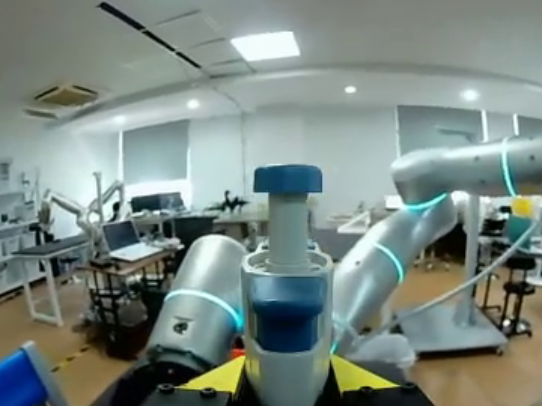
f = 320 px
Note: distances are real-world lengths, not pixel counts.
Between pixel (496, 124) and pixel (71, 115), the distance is 7.20m.
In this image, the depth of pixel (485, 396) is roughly 1.28m.
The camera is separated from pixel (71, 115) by 4.26m.
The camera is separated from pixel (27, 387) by 0.27m.
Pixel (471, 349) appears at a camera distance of 1.83m.
